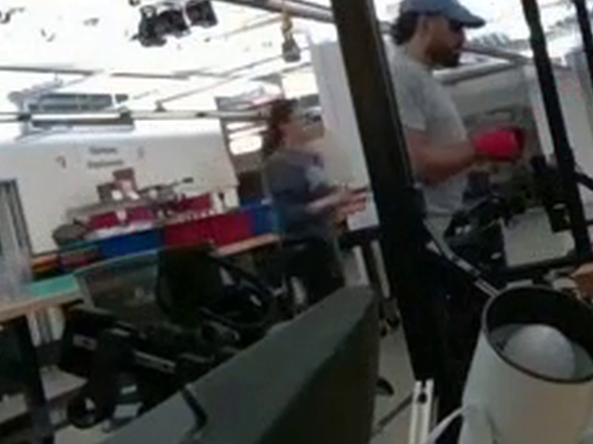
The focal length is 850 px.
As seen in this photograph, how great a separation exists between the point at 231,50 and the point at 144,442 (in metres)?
6.20

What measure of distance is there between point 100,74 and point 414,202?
5.35m

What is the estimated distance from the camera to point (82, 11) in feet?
19.09

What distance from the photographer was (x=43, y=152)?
19.230ft

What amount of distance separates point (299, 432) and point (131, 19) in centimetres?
611.3

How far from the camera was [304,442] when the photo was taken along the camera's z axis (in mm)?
79

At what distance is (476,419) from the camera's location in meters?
0.67

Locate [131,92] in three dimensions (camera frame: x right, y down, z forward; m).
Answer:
(-1.061, -0.875, 6.034)

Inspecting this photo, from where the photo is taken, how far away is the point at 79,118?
5924 mm

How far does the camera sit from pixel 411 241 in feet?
2.70

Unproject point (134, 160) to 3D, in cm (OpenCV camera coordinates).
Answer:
(-102.8, -41.5, 597.6)

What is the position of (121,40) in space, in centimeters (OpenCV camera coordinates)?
(-111.2, -120.3, 592.1)

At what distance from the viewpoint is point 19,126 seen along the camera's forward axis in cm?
584.9

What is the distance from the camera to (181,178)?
604.2 centimetres

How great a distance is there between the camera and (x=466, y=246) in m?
2.03
